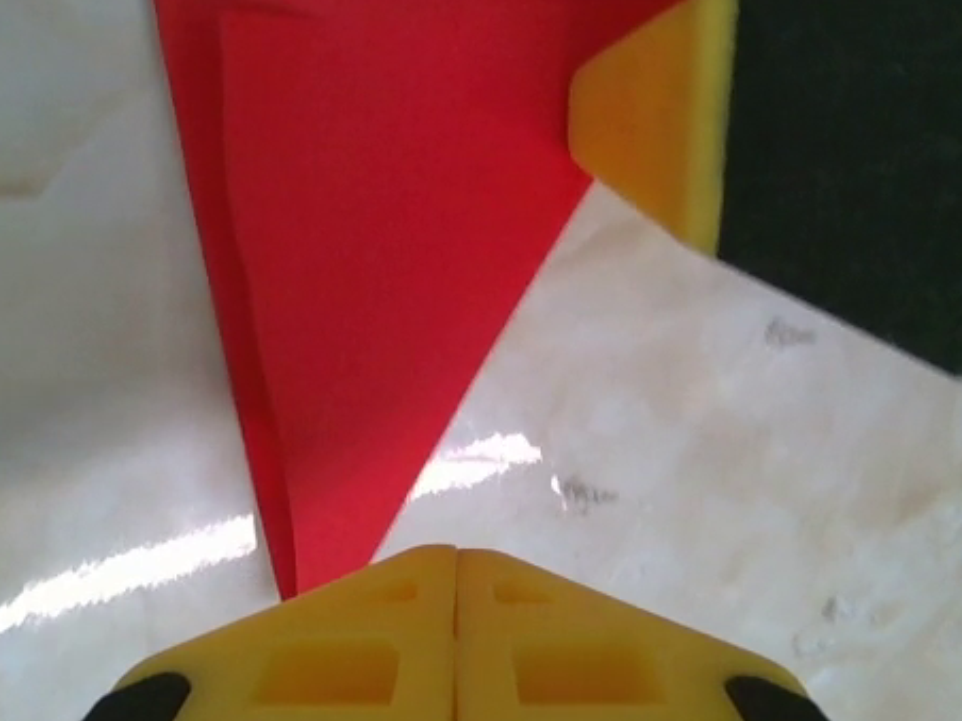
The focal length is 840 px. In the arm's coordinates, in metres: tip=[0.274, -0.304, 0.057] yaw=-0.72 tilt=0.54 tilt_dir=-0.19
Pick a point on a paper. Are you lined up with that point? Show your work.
Paper: at (403, 86)
Spot straight below the gripper: (333, 454)
Gap right in the image ≈ 0.012 m
Gap up in the image ≈ 0.056 m
Image right, in the arm's axes = (cos(yaw), sin(yaw)) = (cos(-0.72), sin(-0.72)) = (0.752, -0.659)
Image up, in the arm's axes = (-sin(yaw), cos(yaw)) = (0.659, 0.752)
Move = gap right × image right + gap up × image up = 0.012 × (0.752, -0.659) + 0.056 × (0.659, 0.752) = (0.046, 0.034) m
Target = tip + move = (0.274, -0.304) + (0.046, 0.034) = (0.320, -0.270) m
Length of the move = √(0.046² + 0.034²) = 0.057 m
Lined up (within 0.02 m)? 0.057 ≥ 0.02, so no
